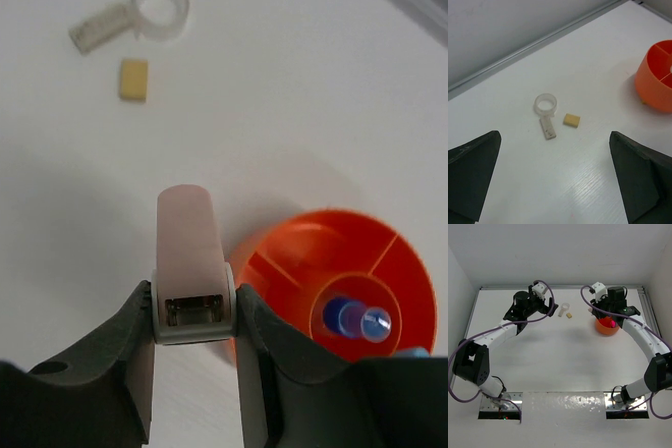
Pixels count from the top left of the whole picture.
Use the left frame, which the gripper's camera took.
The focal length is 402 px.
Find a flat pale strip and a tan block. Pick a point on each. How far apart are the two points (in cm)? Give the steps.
Flat pale strip: pixel (101, 27), depth ≈ 34.0 cm
Tan block: pixel (135, 80), depth ≈ 34.1 cm
Gap in the image plane ≈ 5.3 cm
Depth gap = 34.1 - 34.0 = 0.1 cm
Straight-line distance = sqrt(gap in the image plane^2 + depth gap^2) = sqrt(5.3^2 + 0.1^2) = 5.3 cm
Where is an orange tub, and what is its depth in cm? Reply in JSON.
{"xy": [297, 255], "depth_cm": 33.4}
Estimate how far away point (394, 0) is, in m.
0.408
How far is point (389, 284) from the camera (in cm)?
31.3
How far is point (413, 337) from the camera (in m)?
0.289
